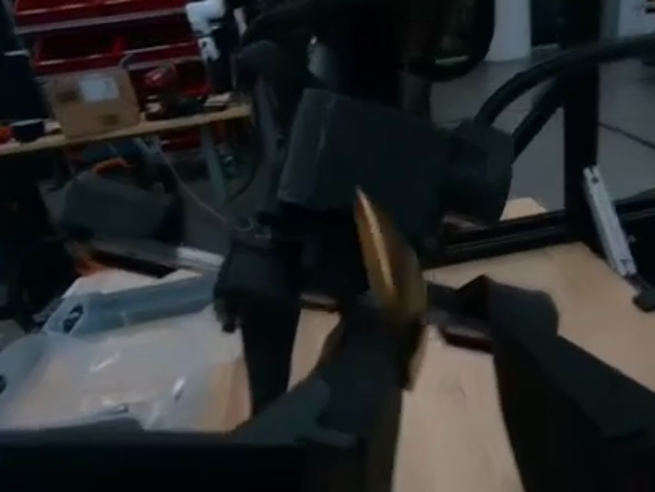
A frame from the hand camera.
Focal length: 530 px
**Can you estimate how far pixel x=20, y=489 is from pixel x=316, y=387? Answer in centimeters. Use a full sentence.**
Taking depth into account, pixel x=316, y=387 and pixel x=20, y=489 are 3.8 centimetres apart.

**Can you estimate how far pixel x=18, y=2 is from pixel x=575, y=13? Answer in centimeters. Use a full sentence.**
Taking depth into account, pixel x=575, y=13 and pixel x=18, y=2 are 395.5 centimetres apart.

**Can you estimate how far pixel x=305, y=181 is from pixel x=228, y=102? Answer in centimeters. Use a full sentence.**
Taking depth into account, pixel x=228, y=102 and pixel x=305, y=181 are 278.7 centimetres apart.

